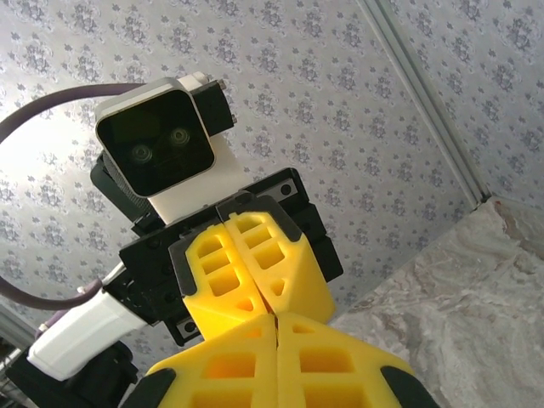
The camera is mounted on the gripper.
the point at 65,371 depth (from camera): 37 cm
estimated depth of the point at 422,348: 59 cm
estimated depth of the point at 99,53: 62 cm
viewer distance to the point at 216,227: 15 cm
the point at 110,100 observed depth: 15 cm
